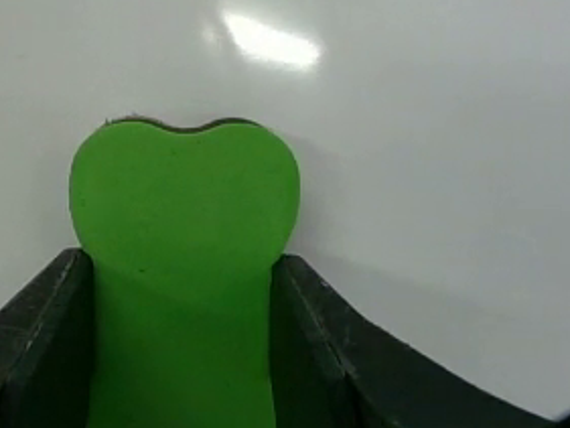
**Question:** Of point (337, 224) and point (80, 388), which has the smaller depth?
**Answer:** Point (80, 388)

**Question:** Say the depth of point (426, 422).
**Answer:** 7.2 centimetres

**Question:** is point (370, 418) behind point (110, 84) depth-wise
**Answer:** No

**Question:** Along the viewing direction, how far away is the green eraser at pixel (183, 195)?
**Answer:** 13.6 centimetres

